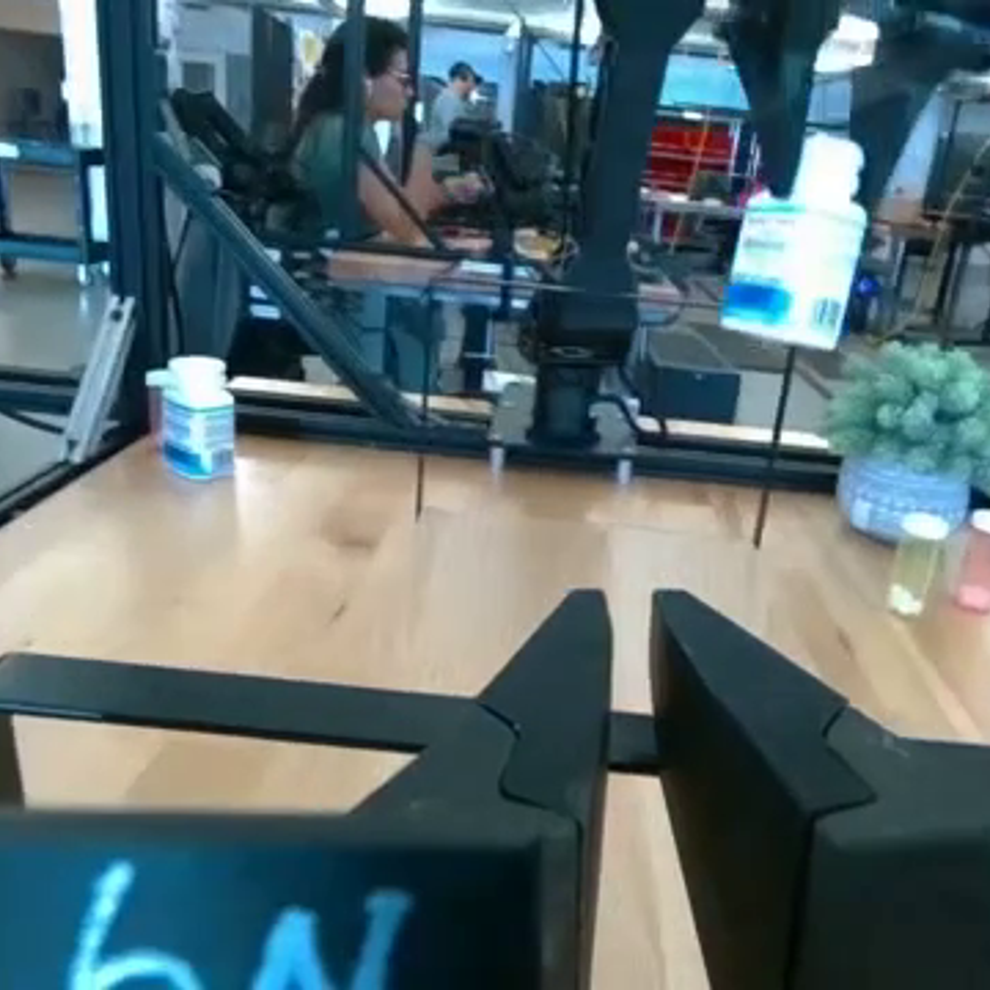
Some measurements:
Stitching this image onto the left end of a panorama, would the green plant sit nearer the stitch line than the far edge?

yes

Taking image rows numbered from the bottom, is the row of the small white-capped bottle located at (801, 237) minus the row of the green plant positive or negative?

positive

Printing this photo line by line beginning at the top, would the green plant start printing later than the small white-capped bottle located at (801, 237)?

yes

